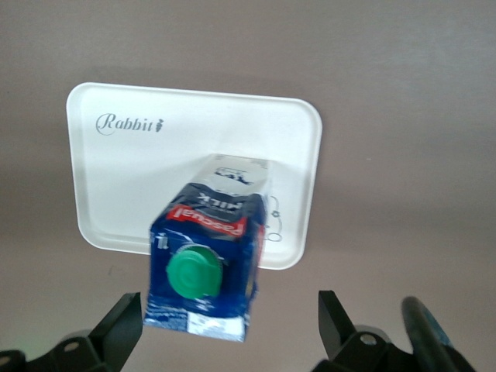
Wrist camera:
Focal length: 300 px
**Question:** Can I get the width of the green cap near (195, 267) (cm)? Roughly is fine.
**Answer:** 3

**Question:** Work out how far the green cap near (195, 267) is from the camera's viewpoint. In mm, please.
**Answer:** 180

